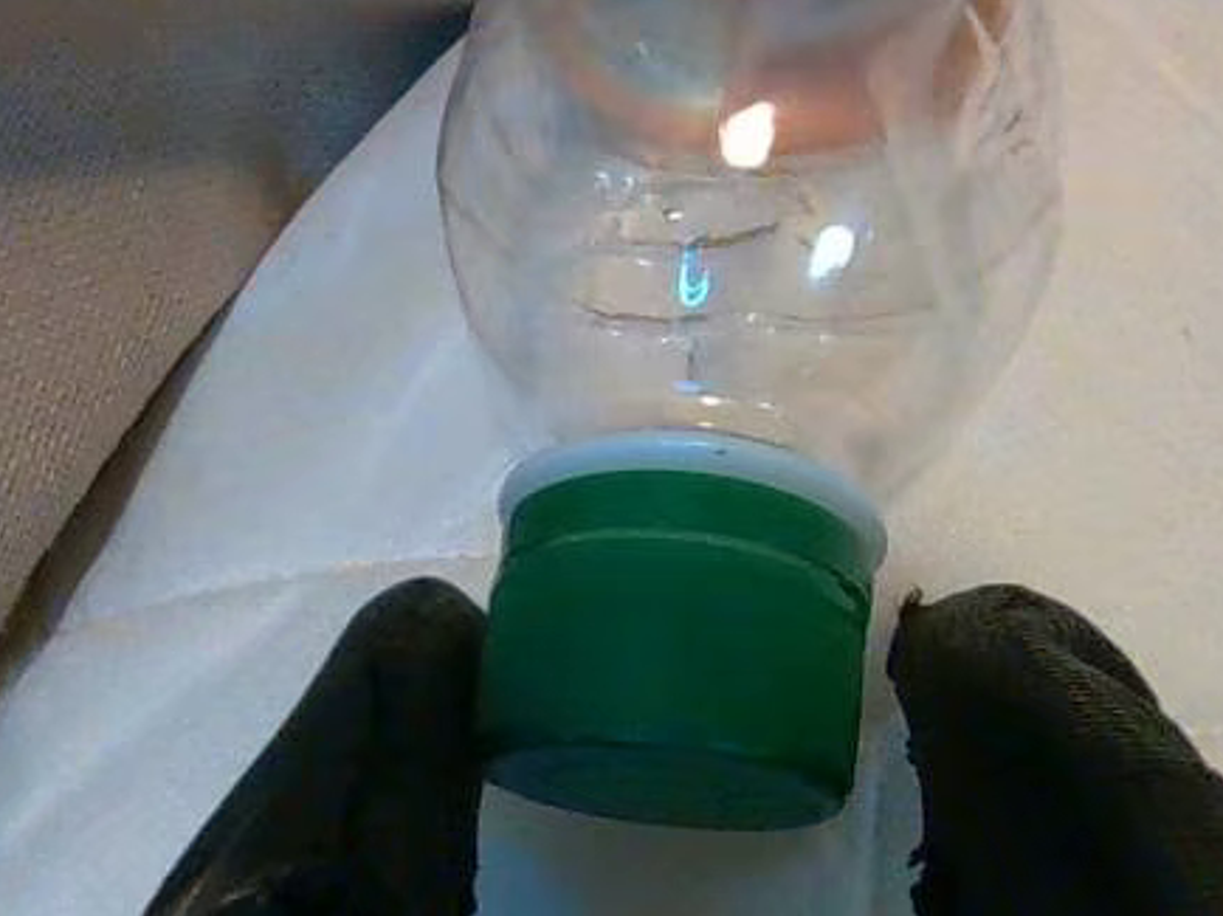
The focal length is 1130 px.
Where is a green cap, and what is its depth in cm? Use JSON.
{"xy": [683, 660], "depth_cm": 7.9}
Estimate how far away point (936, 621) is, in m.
0.092
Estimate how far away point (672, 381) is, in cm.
10.7
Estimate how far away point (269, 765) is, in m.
0.075
